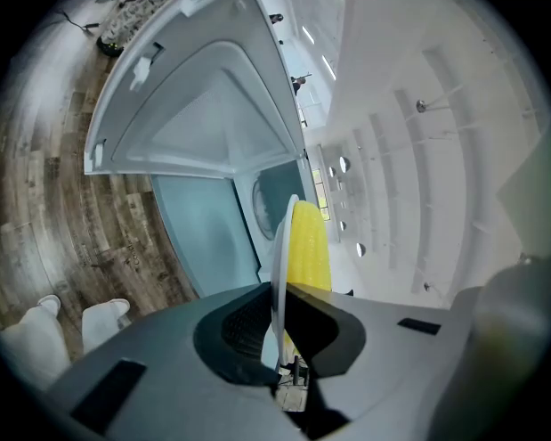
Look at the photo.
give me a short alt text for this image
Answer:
Fisheye view from a gripper holding an object near an open pale appliance or bin in a bright white room.
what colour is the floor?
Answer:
The floor is a greyish brown wood tone.
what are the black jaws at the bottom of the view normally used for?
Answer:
They're used to grip and hold objects.
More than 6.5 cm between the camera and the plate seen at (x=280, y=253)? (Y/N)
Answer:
Y
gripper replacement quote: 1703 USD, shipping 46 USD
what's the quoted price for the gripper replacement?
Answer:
1703 USD
